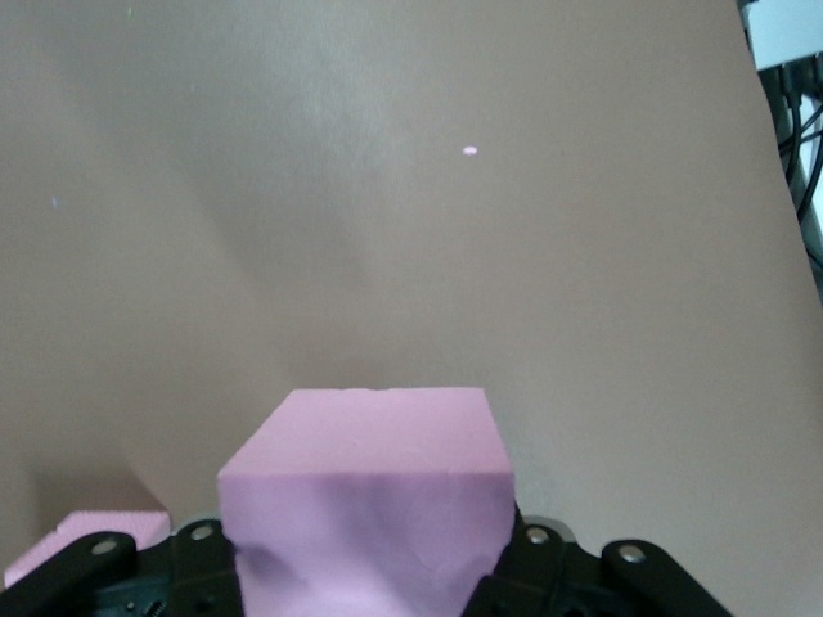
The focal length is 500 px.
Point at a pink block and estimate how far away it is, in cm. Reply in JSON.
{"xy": [367, 501], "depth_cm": 11.0}
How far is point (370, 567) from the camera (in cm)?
11.3
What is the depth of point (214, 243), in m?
0.299
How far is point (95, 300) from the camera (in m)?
0.299
